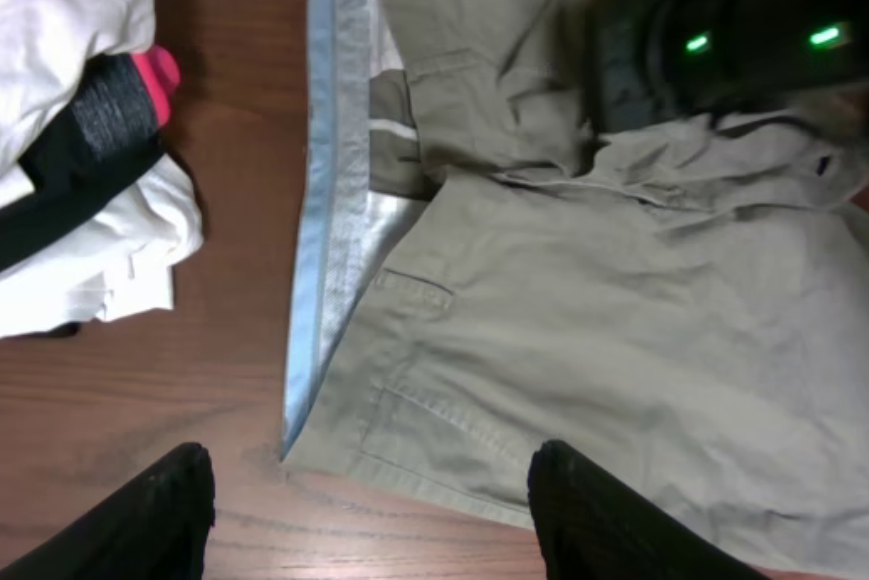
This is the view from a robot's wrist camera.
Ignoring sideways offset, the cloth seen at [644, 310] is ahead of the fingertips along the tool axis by 25cm.
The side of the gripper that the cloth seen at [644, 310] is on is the right.
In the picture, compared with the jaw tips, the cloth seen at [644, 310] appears higher.
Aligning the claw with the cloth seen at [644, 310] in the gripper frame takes 18cm right and 11cm down.
